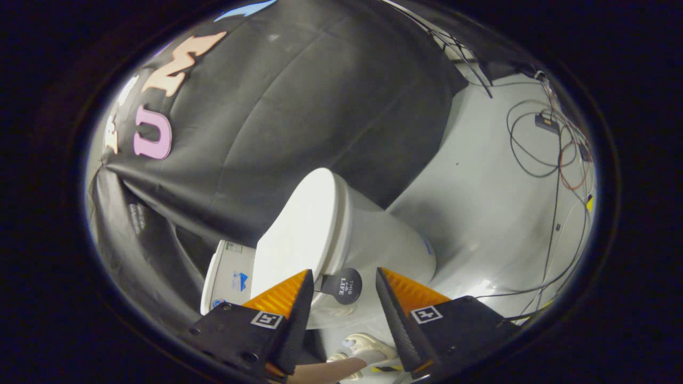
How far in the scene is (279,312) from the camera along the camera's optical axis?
6.8 centimetres

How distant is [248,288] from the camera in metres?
0.343

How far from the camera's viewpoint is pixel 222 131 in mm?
394

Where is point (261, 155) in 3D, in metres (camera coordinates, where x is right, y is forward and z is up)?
(-0.264, 0.474, 0.143)

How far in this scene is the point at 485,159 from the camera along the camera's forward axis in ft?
0.967

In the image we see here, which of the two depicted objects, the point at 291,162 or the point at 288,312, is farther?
the point at 291,162

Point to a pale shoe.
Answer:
(368, 347)

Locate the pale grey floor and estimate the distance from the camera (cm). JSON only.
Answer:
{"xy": [480, 202], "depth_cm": 27.7}

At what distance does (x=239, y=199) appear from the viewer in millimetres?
558

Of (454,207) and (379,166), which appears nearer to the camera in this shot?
(454,207)

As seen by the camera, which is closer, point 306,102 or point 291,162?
point 306,102

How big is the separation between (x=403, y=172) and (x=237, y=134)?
0.564 meters

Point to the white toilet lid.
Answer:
(299, 234)

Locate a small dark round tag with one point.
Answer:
(344, 285)

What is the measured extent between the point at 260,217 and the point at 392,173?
20.93 inches

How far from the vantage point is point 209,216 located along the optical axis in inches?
21.82

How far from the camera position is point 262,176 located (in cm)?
51.9

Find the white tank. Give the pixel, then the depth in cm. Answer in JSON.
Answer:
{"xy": [227, 277], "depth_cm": 33.2}

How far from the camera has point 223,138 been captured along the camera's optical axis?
40.9 centimetres

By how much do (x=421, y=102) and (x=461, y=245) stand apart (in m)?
0.476

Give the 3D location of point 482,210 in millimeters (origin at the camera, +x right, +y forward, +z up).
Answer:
(276, 265, -36)

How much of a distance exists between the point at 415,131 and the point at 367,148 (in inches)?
6.88
